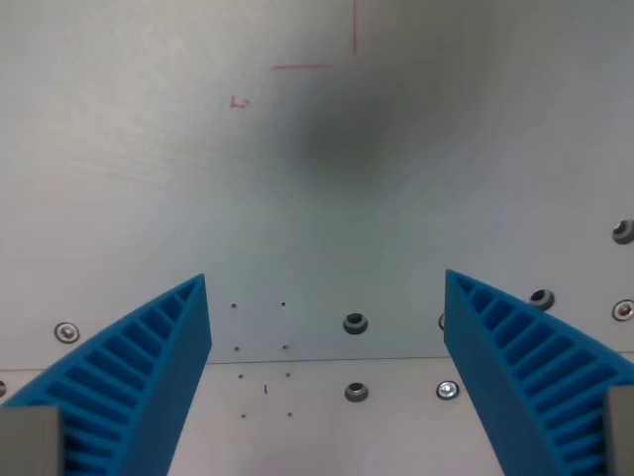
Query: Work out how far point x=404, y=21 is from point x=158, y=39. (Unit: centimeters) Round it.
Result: 15
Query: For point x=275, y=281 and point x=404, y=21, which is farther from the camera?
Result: point x=275, y=281
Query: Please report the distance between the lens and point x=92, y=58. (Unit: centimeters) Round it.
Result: 37
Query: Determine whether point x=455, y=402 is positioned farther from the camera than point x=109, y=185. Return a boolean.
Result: true
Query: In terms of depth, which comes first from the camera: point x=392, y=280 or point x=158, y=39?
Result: point x=158, y=39
